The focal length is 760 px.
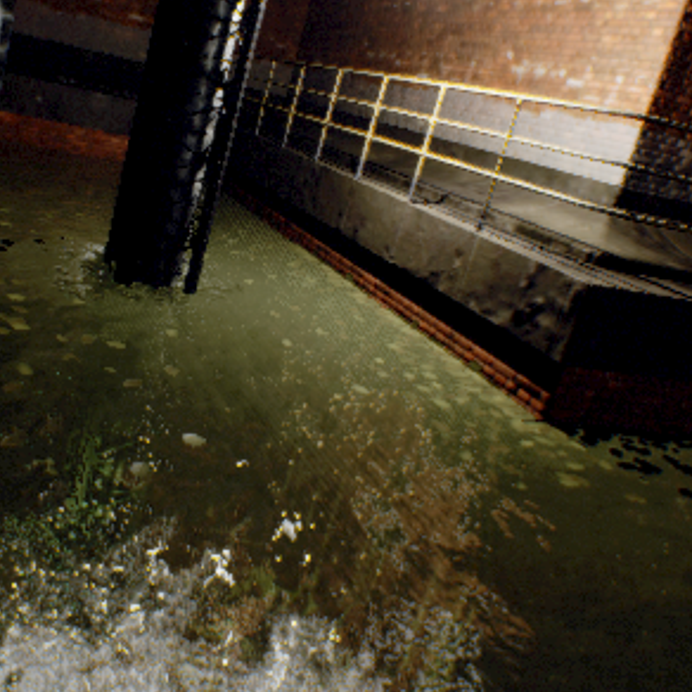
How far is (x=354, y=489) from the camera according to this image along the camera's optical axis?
9.02 metres

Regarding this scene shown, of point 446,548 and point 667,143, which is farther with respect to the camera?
point 667,143

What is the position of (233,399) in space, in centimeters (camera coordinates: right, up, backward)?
(-187, -82, -1230)

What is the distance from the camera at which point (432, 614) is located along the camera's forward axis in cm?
770

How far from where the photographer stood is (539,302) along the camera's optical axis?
6.70 m

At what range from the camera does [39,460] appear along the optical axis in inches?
419

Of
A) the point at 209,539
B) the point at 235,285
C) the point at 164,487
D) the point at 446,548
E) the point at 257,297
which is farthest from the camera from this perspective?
the point at 235,285

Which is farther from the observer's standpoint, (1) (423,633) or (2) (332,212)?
(2) (332,212)

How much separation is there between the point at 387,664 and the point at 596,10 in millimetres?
7788

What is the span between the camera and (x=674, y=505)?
7845 mm

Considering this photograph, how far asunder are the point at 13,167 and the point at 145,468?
36.2 feet

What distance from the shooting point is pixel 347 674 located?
8.20 metres

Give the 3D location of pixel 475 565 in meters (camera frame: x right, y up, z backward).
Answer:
(1.04, -1.85, -7.26)

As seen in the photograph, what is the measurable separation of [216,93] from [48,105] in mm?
7837

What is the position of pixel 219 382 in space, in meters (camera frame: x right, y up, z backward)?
(-2.21, -0.59, -12.91)

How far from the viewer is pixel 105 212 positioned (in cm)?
1413

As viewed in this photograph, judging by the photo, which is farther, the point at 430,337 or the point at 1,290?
the point at 1,290

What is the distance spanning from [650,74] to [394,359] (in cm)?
423

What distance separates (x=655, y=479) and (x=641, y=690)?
2523mm

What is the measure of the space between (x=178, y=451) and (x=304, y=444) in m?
2.55

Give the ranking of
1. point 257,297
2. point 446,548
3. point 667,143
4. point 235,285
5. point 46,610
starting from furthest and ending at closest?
point 235,285 > point 257,297 > point 667,143 > point 46,610 > point 446,548

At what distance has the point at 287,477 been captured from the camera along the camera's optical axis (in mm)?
10435

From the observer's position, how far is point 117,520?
772 cm
